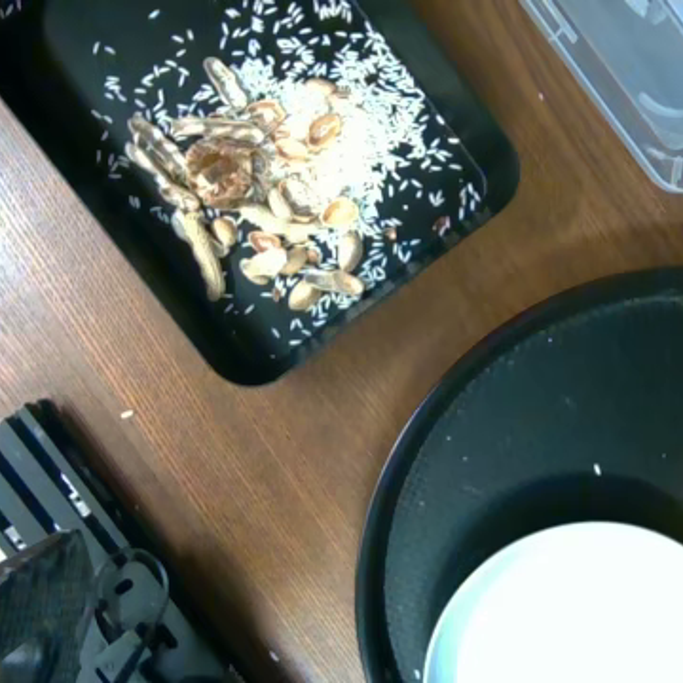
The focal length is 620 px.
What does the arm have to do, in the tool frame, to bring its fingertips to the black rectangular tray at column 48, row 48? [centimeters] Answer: 19 cm to the left, 7 cm up, 31 cm forward
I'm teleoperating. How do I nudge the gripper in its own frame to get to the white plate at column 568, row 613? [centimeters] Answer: 10 cm to the right, 23 cm down, 18 cm forward
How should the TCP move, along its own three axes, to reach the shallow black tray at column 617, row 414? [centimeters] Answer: 13 cm to the right, 12 cm down, 23 cm forward
